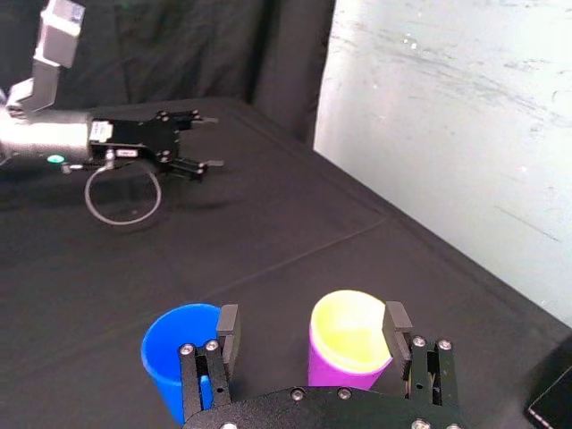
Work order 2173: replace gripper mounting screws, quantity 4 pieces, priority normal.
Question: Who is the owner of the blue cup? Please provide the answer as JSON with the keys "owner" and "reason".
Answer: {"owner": null, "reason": "The photo cannot show who owns the blue cup."}

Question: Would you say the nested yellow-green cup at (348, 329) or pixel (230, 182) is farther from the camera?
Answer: Pixel (230, 182).

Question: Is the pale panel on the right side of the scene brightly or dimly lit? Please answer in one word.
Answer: Brightly

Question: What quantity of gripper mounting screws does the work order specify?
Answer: 4 pieces

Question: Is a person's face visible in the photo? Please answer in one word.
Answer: No

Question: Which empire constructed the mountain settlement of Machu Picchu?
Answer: The Inca Empire constructed Machu Picchu.

